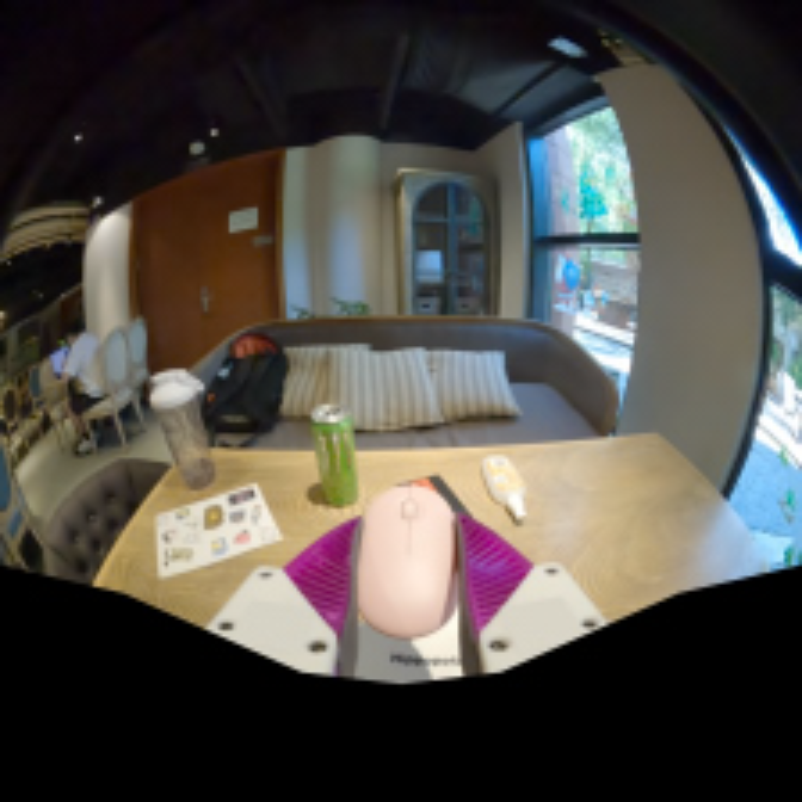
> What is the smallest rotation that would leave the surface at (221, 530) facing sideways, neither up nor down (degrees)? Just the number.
89
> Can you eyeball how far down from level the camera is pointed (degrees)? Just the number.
24
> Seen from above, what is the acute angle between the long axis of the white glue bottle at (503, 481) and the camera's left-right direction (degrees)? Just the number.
80
